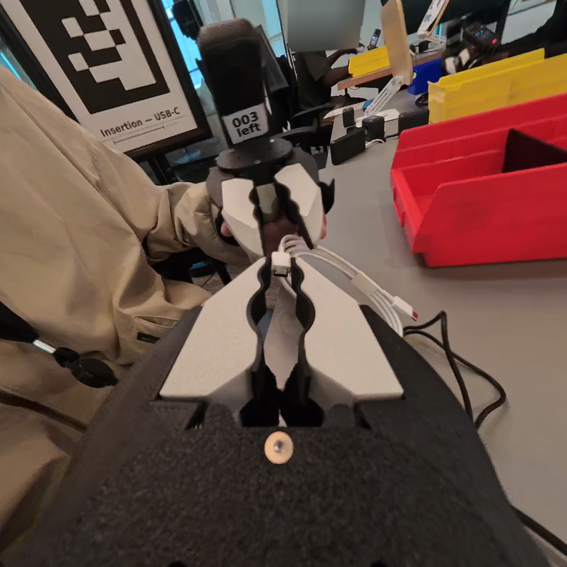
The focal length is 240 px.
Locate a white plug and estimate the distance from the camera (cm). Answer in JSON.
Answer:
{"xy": [280, 265], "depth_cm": 14.0}

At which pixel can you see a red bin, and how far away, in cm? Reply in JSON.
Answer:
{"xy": [475, 199], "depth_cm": 20.9}

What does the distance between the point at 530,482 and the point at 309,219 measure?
20.1cm

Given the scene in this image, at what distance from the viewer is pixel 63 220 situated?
25.1cm

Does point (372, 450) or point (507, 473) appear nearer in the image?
point (372, 450)

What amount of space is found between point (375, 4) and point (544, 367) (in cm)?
527.5

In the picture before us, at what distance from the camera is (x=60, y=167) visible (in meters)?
0.26

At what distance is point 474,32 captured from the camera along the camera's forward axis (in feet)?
2.45

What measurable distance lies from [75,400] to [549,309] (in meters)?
0.46

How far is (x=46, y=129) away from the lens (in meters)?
0.27

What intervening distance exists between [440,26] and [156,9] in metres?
4.27

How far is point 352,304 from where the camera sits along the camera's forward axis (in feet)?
0.31

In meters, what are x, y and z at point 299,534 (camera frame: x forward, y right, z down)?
(0.039, 0.003, 0.041)

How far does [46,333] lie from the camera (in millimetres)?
214

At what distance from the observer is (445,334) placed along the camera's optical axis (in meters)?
0.20

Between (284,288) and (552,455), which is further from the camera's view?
(284,288)

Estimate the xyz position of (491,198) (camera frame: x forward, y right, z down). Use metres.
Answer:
(0.205, 0.180, -0.074)

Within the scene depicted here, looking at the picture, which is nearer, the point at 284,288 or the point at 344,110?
the point at 284,288

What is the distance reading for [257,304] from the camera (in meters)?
0.10
